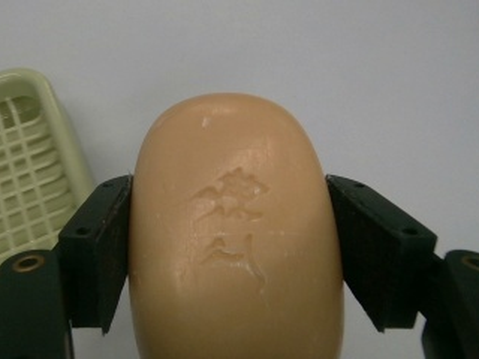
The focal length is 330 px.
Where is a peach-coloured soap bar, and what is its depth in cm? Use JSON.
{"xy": [235, 271], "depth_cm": 7.0}
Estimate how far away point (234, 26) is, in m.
0.240
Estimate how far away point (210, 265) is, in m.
0.071
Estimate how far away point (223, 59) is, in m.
0.225
